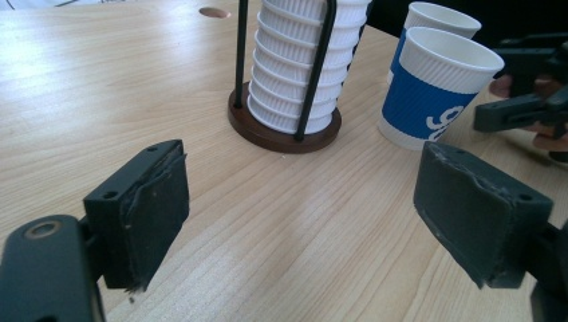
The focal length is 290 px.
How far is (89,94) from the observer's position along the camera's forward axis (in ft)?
0.828

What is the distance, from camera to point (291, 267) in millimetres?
171

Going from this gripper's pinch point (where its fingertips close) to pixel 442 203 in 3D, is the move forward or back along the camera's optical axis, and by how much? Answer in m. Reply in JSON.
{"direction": "back", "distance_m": 0.036}

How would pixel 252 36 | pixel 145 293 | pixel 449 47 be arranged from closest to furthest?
pixel 145 293, pixel 449 47, pixel 252 36

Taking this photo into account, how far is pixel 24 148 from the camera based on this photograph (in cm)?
19.8

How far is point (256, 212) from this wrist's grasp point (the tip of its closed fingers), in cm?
9.4

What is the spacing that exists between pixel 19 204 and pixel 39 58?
0.185 metres

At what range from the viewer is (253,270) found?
0.166 metres

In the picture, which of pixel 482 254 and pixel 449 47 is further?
pixel 449 47

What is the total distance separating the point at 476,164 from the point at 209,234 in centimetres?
14.8

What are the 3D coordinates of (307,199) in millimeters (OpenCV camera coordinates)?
(17, 28, 212)

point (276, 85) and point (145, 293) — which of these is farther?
point (276, 85)

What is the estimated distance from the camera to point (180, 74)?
11.97 inches

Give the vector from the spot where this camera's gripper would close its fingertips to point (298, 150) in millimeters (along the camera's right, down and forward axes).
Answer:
(2, -10, 130)

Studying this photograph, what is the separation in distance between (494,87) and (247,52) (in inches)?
11.05

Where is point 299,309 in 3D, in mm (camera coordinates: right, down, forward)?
(8, 79, 155)

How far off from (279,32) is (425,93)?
13.1cm

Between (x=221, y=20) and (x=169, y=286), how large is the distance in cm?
39.9

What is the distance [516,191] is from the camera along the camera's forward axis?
0.057m

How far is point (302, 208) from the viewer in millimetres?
205

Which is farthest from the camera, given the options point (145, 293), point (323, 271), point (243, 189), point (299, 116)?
point (299, 116)

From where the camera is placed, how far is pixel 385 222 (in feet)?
0.689

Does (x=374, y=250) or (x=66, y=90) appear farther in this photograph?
(x=66, y=90)

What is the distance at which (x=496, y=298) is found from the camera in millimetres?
182

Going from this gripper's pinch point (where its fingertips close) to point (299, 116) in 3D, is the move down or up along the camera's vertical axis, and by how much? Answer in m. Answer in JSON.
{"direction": "up", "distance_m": 0.038}

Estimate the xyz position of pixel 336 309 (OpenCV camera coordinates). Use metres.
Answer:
(0.029, 0.081, 0.159)

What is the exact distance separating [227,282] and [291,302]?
0.037 m
